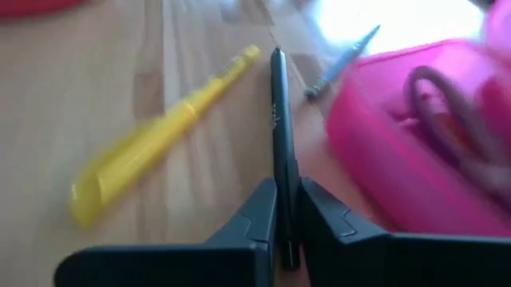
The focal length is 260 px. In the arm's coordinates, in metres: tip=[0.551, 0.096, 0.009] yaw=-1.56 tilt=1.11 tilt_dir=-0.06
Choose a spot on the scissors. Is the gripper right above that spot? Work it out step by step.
Scissors: at (451, 104)
Spot straight below the gripper: (280, 198)
Error right in the image: about 0.089 m
Error up in the image: about 0.046 m
Image right, in the arm's axes = (cos(yaw), sin(yaw)) = (cos(-1.56), sin(-1.56)) = (0.011, -1.000)
Image up, in the arm's axes = (-sin(yaw), cos(yaw)) = (1.000, 0.011)
Move = error right * image right + error up * image up = 0.089 * (0.011, -1.000) + 0.046 * (1.000, 0.011) = (0.047, -0.088) m
Goal = tip + move = (0.551, 0.096) + (0.047, -0.088) = (0.598, 0.008) m
Length of the move = sqrt(0.047^2 + (-0.088)^2) = 0.100 m
Lined up (within 0.02 m)? 0.100 >= 0.02, so no
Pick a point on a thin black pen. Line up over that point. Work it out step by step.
Thin black pen: at (278, 119)
Spot straight below the gripper: (280, 198)
Error right in the image: about -0.002 m
Error up in the image: about 0.038 m
Image right, in the arm's axes = (cos(yaw), sin(yaw)) = (cos(-1.56), sin(-1.56)) = (0.011, -1.000)
Image up, in the arm's axes = (-sin(yaw), cos(yaw)) = (1.000, 0.011)
Move = error right * image right + error up * image up = -0.002 * (0.011, -1.000) + 0.038 * (1.000, 0.011) = (0.038, 0.002) m
Goal = tip + move = (0.551, 0.096) + (0.038, 0.002) = (0.589, 0.098) m
Length of the move = sqrt(0.038^2 + 0.002^2) = 0.038 m
Lined up before the move (within 0.02 m)? 0.038 >= 0.02, so no
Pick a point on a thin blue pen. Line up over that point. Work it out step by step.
Thin blue pen: at (342, 60)
Spot straight below the gripper: (280, 198)
Error right in the image: about 0.056 m
Error up in the image: about 0.126 m
Image right, in the arm's axes = (cos(yaw), sin(yaw)) = (cos(-1.56), sin(-1.56)) = (0.011, -1.000)
Image up, in the arm's axes = (-sin(yaw), cos(yaw)) = (1.000, 0.011)
Move = error right * image right + error up * image up = 0.056 * (0.011, -1.000) + 0.126 * (1.000, 0.011) = (0.127, -0.055) m
Goal = tip + move = (0.551, 0.096) + (0.127, -0.055) = (0.678, 0.041) m
Length of the move = sqrt(0.127^2 + (-0.055)^2) = 0.138 m
Lined up before the move (within 0.02 m)? 0.138 >= 0.02, so no
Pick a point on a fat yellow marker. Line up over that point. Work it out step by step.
Fat yellow marker: at (160, 136)
Spot straight below the gripper: (280, 198)
Error right in the image: about -0.056 m
Error up in the image: about 0.020 m
Image right, in the arm's axes = (cos(yaw), sin(yaw)) = (cos(-1.56), sin(-1.56)) = (0.011, -1.000)
Image up, in the arm's axes = (-sin(yaw), cos(yaw)) = (1.000, 0.011)
Move = error right * image right + error up * image up = -0.056 * (0.011, -1.000) + 0.020 * (1.000, 0.011) = (0.019, 0.056) m
Goal = tip + move = (0.551, 0.096) + (0.019, 0.056) = (0.570, 0.152) m
Length of the move = sqrt(0.019^2 + 0.056^2) = 0.059 m
Lined up before the move (within 0.02 m)? 0.059 >= 0.02, so no
